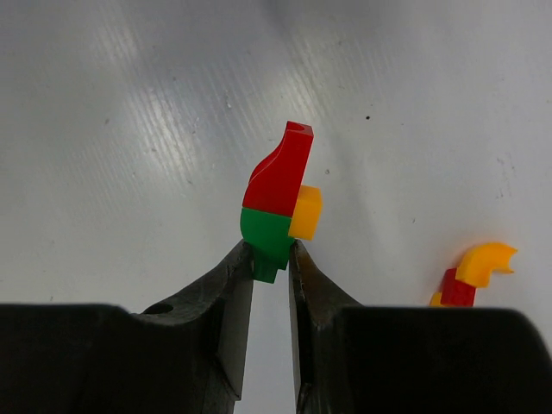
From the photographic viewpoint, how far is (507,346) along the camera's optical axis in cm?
3.4

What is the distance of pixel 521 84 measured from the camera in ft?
0.678

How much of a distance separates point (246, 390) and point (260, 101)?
0.564 feet

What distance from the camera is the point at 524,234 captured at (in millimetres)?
219

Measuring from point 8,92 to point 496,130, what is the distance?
0.305 meters

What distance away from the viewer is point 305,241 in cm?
22.0

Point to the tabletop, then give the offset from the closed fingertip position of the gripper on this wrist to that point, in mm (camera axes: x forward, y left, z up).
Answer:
(129, 129), offset (62, 91, 66)

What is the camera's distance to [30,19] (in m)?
0.202

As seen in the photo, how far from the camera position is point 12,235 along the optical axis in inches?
8.66

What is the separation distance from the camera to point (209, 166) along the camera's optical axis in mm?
214

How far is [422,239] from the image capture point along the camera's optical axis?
220mm

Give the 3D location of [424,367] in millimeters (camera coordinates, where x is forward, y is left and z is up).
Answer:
(31, -13, -15)

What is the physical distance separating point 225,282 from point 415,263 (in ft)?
0.541

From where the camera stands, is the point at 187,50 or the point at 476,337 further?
the point at 187,50

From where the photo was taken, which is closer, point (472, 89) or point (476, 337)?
point (476, 337)

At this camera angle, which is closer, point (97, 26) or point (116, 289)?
point (97, 26)

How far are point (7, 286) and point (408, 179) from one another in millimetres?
274

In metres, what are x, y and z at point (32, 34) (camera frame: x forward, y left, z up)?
(0.203, 0.152, 0.104)
